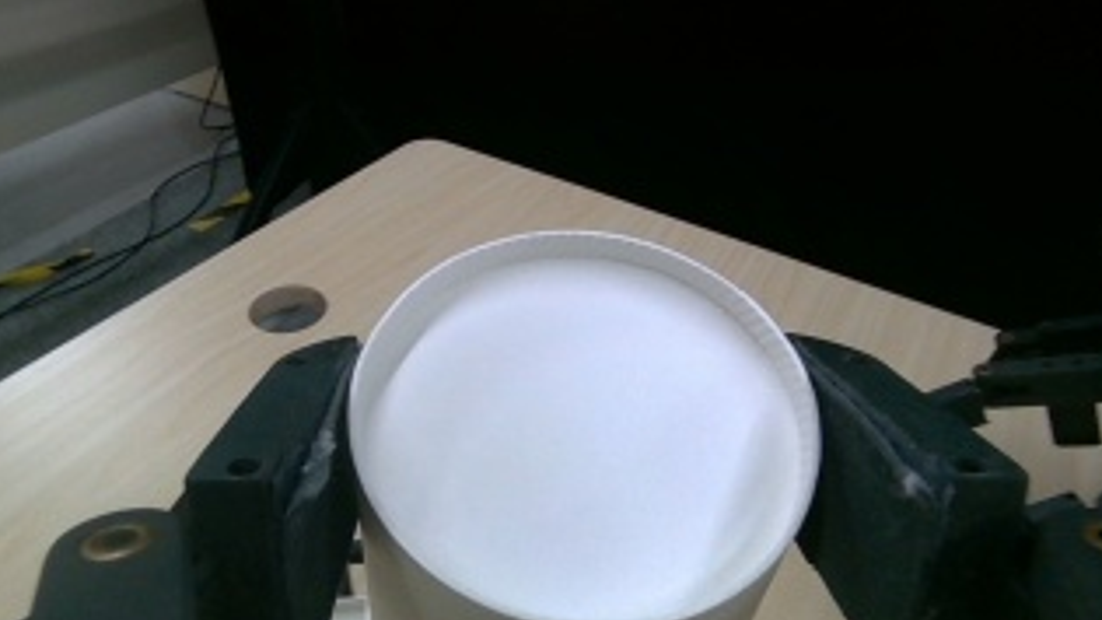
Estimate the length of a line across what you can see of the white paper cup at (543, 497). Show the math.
Physical size ≈ 4.6 cm
Endpoints: (365, 497), (809, 497)
Size in pixels = 809 − 365 = 444 px
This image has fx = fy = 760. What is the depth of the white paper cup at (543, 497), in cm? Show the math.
Distance from the camera = focal length × physical size / size in pixels = 760 × 4.6 / 444 = 7.9 cm
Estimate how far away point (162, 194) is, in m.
1.854
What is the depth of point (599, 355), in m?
0.091
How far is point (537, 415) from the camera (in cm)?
8.7
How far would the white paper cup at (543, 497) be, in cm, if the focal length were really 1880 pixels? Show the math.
Distance from the camera = focal length × physical size / size in pixels = 1880 × 4.6 / 444 = 19.5 cm
